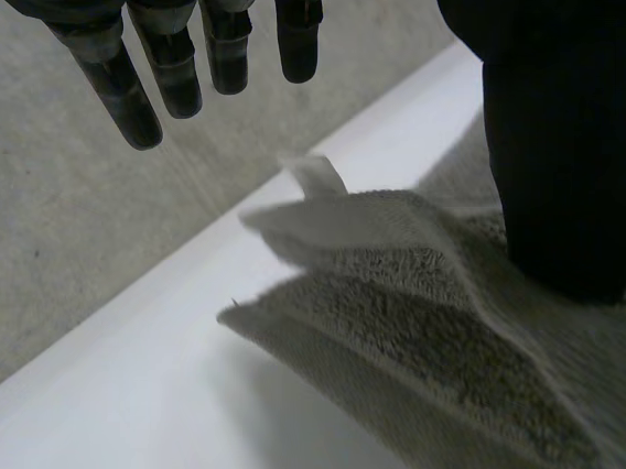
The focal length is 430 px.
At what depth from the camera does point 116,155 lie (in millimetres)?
557

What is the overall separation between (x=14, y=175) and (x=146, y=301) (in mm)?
224

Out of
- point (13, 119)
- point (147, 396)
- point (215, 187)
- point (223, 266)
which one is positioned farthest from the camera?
point (215, 187)

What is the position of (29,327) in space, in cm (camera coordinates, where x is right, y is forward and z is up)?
(-34.7, 52.2, -11.4)

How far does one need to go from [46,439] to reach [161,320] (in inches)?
4.72

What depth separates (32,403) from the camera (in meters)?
0.39

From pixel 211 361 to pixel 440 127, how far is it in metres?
0.29

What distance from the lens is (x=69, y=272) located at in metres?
0.54

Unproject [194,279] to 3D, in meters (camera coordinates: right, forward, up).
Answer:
(-0.119, 0.432, -0.045)

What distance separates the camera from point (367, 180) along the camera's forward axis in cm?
38.4

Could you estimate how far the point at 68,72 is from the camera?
0.53 meters

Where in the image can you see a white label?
(319, 178)

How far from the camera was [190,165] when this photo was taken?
23.70 inches

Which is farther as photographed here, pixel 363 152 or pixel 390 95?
pixel 390 95

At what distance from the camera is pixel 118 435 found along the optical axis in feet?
0.83

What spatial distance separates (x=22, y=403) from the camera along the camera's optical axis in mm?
406

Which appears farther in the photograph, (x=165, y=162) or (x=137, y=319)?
(x=165, y=162)

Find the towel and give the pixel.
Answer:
[423, 342]

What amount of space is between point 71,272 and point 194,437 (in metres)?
0.41
